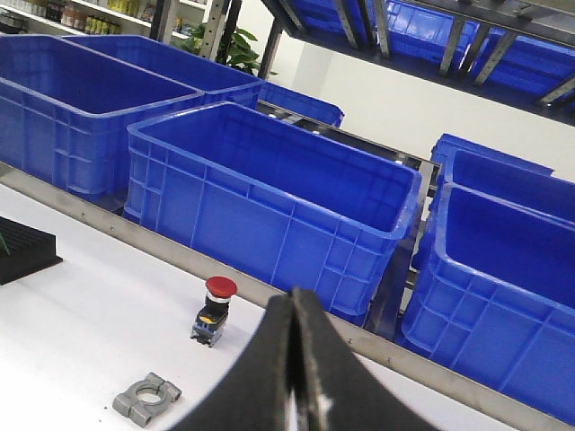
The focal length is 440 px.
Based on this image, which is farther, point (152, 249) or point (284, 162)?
point (284, 162)

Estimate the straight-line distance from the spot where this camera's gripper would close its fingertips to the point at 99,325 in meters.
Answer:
0.462

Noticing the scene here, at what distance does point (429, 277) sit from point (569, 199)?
66.2cm

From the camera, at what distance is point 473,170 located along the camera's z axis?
1.078m

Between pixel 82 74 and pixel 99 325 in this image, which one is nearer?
pixel 99 325

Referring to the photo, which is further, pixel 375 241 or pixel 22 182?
pixel 22 182

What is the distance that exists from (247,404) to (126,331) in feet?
1.626

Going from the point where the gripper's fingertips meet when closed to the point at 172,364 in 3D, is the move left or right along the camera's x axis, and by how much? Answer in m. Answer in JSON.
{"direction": "left", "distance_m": 0.126}

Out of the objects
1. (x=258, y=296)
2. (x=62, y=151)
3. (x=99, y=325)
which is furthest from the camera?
(x=62, y=151)

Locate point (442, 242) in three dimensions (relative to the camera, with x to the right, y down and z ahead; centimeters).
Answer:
(20.7, 4.9, 58.3)

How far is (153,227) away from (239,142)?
1.005ft

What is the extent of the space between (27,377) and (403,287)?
54.3cm

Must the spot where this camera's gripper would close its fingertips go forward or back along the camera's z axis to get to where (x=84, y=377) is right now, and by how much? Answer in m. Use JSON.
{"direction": "forward", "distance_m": 0.320}

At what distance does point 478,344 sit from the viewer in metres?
0.568

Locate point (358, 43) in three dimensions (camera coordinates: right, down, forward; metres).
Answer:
(0.373, -0.823, 2.262)

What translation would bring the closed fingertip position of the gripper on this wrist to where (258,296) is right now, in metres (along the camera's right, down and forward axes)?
(-0.042, 0.103, 0.537)

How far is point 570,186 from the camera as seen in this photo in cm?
102.7

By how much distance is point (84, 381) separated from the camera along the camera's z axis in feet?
1.422

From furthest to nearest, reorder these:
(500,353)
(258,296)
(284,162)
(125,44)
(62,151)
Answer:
1. (125,44)
2. (284,162)
3. (62,151)
4. (258,296)
5. (500,353)

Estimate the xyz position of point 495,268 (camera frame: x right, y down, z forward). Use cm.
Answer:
(39.4, 11.7, 83.4)

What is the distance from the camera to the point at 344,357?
8.1cm

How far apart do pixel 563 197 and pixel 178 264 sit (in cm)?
89.1

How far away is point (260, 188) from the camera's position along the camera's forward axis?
60.2cm

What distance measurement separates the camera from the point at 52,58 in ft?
3.394

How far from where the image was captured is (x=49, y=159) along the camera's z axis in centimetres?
72.5

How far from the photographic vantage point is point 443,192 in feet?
2.514

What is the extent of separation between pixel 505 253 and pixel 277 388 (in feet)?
2.801
